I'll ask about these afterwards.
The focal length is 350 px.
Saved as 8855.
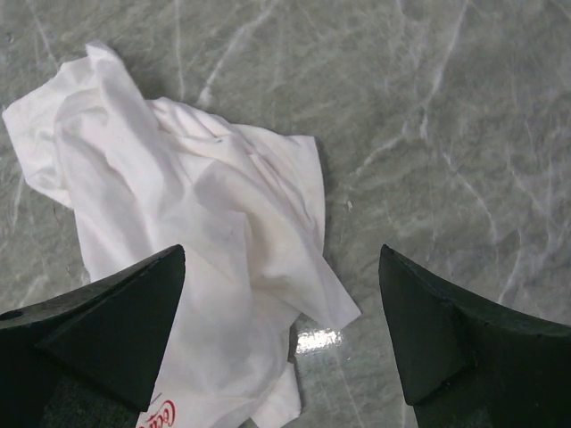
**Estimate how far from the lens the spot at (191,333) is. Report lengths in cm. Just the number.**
30.5

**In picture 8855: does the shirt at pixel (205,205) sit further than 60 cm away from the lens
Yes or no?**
No.

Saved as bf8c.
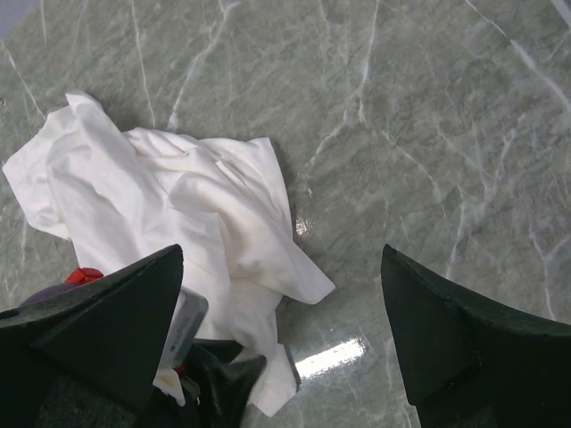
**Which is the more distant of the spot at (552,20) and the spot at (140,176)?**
spot at (140,176)

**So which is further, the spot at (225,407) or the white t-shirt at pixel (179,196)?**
white t-shirt at pixel (179,196)

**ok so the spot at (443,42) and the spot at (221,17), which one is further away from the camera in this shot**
spot at (221,17)

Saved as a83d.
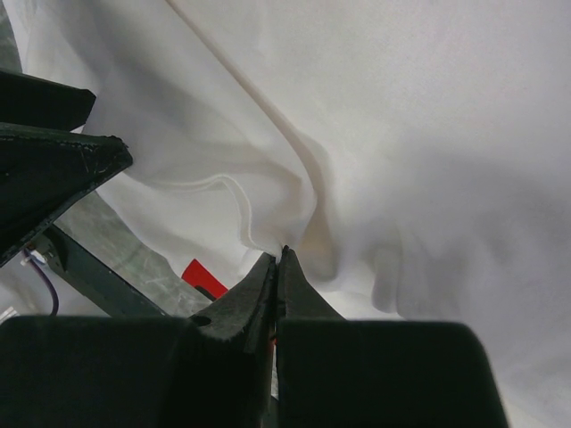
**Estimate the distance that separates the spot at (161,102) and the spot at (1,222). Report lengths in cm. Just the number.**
8.3

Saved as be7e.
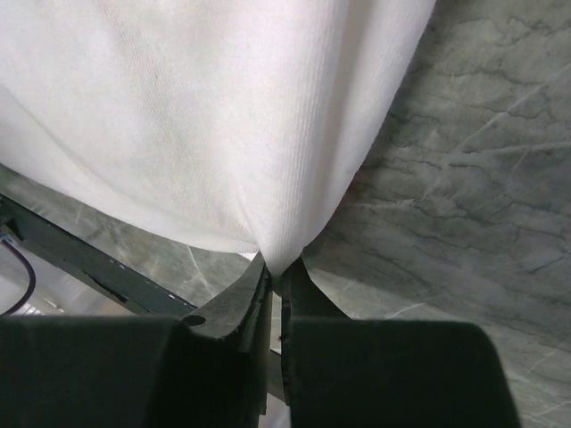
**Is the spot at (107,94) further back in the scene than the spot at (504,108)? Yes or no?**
Yes.

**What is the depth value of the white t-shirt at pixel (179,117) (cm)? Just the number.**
10.5

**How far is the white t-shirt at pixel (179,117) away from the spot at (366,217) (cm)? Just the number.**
6.6

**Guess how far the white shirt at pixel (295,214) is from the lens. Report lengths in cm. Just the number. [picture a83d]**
15.5

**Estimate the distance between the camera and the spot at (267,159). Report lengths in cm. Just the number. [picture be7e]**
9.7

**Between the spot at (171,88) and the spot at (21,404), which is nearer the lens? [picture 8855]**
spot at (21,404)

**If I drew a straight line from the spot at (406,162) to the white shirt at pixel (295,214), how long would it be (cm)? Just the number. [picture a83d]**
5.3

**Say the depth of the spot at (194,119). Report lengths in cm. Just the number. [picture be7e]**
10.4

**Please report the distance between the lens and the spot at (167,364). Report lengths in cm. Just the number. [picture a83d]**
3.1

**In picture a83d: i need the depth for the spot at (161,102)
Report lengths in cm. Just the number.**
16.8

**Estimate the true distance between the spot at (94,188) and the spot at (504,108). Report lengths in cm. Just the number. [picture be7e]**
15.5

